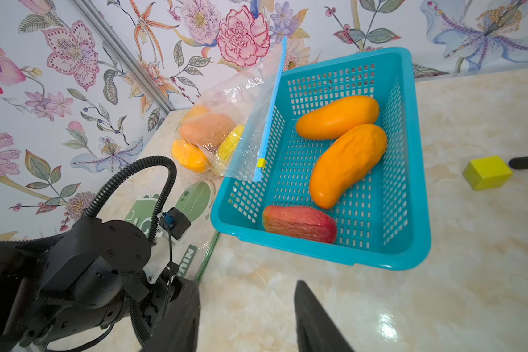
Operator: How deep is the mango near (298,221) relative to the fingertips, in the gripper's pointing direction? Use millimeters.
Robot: 191 millimeters
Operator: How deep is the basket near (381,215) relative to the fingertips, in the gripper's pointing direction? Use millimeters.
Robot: 194 millimeters
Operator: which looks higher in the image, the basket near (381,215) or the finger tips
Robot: the basket near (381,215)
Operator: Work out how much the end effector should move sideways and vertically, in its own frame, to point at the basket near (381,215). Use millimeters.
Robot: right 196 millimeters; down 99 millimeters
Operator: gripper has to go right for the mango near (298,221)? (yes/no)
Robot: yes
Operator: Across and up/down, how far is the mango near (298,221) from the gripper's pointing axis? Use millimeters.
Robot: right 72 millimeters; down 108 millimeters
